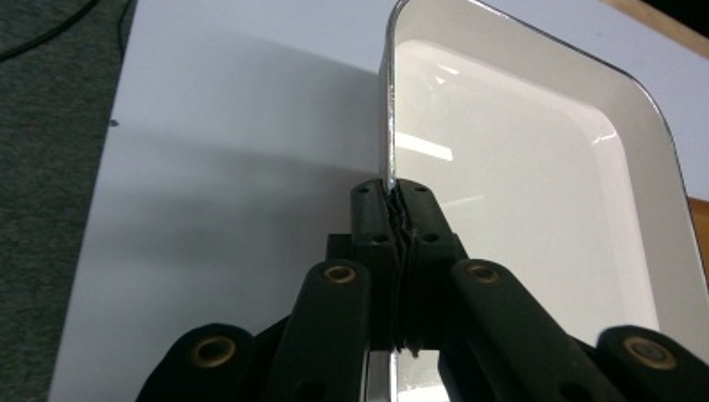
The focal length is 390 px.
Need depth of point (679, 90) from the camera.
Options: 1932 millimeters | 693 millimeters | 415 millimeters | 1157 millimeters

415 millimeters

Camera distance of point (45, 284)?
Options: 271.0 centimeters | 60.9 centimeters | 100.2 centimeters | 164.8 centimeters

60.9 centimeters

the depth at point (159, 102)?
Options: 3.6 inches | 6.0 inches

6.0 inches

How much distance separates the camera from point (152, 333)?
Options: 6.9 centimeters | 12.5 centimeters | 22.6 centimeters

12.5 centimeters

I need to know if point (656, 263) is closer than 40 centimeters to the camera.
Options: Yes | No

Yes

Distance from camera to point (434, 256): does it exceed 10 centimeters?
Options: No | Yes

No

